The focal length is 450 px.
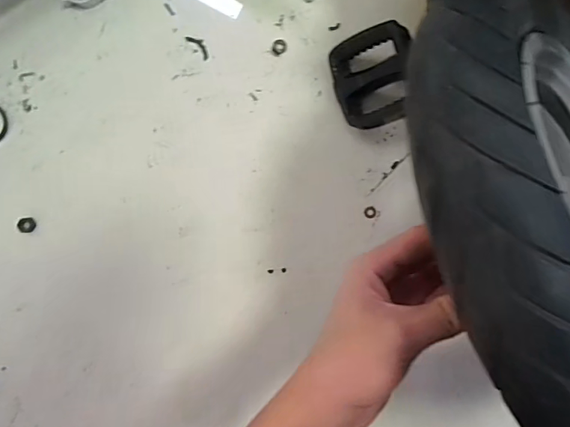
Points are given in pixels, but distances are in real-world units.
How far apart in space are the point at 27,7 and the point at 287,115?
0.246 meters

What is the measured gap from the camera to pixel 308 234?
16.19 inches

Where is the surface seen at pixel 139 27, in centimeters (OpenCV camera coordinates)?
(-12.9, -16.8, 39.2)

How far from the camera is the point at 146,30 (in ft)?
1.285

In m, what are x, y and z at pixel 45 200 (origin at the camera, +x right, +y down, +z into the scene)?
(-0.211, -0.014, 0.412)

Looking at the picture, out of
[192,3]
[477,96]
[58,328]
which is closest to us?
[477,96]

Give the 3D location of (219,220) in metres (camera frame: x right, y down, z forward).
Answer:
(-0.057, 0.004, 0.405)

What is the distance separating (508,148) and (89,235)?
368 millimetres

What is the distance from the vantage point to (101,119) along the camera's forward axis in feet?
1.324

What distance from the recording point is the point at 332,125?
39.9 centimetres

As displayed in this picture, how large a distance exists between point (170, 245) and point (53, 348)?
13.4 centimetres

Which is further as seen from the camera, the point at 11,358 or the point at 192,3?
the point at 11,358

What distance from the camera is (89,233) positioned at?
416 mm

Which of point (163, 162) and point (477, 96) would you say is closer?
point (477, 96)

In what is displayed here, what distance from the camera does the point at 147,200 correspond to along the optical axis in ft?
1.342

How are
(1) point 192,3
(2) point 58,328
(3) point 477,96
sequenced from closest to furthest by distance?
1. (3) point 477,96
2. (1) point 192,3
3. (2) point 58,328

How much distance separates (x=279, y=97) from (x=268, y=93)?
0.010 m

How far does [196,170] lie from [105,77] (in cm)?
11.5

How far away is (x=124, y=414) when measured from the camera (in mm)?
431

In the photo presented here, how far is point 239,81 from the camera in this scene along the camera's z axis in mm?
395

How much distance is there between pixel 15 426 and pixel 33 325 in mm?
89

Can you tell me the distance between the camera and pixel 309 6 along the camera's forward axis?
0.384 meters
